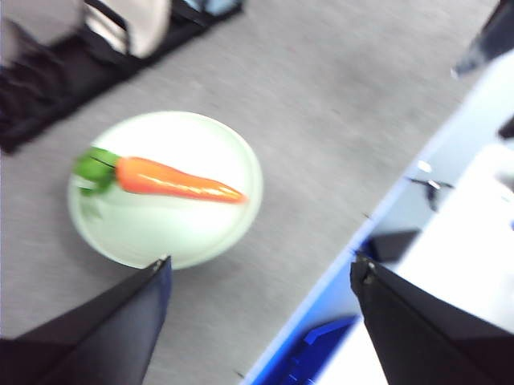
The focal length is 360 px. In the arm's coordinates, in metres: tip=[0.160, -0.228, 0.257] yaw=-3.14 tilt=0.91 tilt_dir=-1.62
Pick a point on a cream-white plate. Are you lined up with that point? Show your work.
Cream-white plate: pixel (134, 228)
Where the gripper would land if it went straight down: (245, 360)
Offset right in the picture ≈ -0.125 m
Offset up in the picture ≈ 0.129 m
Picture right, in the arm's axes = (cos(yaw), sin(yaw)) = (cos(-3.14), sin(-3.14)) = (-1.000, -0.002)
Picture up, in the arm's axes = (-sin(yaw), cos(yaw)) = (0.002, -1.000)
Move = offset right × picture right + offset up × picture up = -0.125 × (-1.000, -0.002) + 0.129 × (0.002, -1.000) = (0.125, -0.129) m
Goal = tip + move = (0.160, -0.228) + (0.125, -0.129) = (0.285, -0.357) m
Distance to move = √(0.125² + (-0.129)²) = 0.180 m
Lined up (within 0.02 m)? 0.180 ≥ 0.02, so no
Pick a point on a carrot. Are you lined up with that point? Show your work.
Carrot: pixel (140, 176)
Where the gripper would land if it went straight down: (245, 360)
Offset right in the picture ≈ -0.122 m
Offset up in the picture ≈ 0.179 m
Picture right, in the arm's axes = (cos(yaw), sin(yaw)) = (cos(-3.14), sin(-3.14)) = (-1.000, -0.002)
Picture up, in the arm's axes = (-sin(yaw), cos(yaw)) = (0.002, -1.000)
Move = offset right × picture right + offset up × picture up = -0.122 × (-1.000, -0.002) + 0.179 × (0.002, -1.000) = (0.122, -0.179) m
Goal = tip + move = (0.160, -0.228) + (0.122, -0.179) = (0.282, -0.407) m
Distance to move = √(0.122² + (-0.179)²) = 0.217 m
Lined up (within 0.02 m)? 0.217 ≥ 0.02, so no
